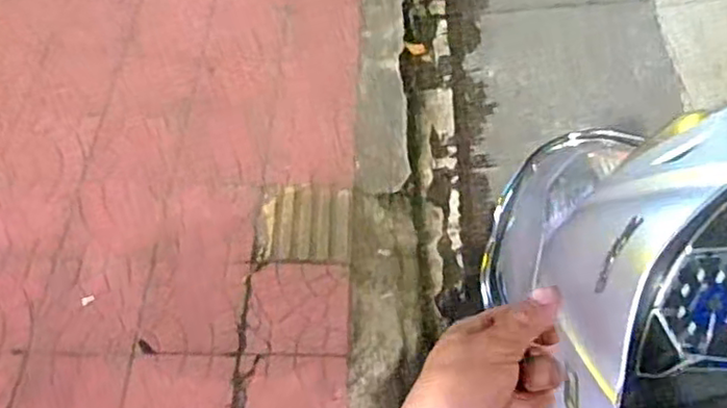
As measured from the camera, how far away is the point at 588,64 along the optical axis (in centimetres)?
214.4

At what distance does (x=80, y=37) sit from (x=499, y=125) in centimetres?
133.3

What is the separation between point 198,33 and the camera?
2147mm

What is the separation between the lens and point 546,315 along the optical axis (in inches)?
17.73

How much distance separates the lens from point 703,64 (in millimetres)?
2030

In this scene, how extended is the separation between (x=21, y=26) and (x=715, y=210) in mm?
2162

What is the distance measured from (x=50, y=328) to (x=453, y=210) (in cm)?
106.2

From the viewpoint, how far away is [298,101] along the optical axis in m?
2.011

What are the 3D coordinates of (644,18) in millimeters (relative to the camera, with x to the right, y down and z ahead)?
(920, -609, 2209)

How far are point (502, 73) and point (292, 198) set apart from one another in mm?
817

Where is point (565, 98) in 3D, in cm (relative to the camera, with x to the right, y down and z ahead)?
(61.6, -32.3, 206.1)

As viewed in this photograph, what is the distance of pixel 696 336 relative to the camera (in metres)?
0.624

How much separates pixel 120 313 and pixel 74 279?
15.6cm

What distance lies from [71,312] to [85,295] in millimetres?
52

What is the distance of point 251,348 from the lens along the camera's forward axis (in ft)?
5.107

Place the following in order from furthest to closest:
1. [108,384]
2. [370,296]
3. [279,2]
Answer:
1. [279,2]
2. [370,296]
3. [108,384]

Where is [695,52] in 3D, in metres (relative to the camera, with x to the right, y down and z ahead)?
(1.016, -0.464, 2.065)

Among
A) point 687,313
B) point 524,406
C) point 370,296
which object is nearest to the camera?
point 524,406

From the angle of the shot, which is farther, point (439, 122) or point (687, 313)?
point (439, 122)

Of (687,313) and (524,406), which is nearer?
(524,406)

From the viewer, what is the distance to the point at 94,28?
2.151 metres

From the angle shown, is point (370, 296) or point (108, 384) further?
point (370, 296)

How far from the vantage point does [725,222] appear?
61.4 cm
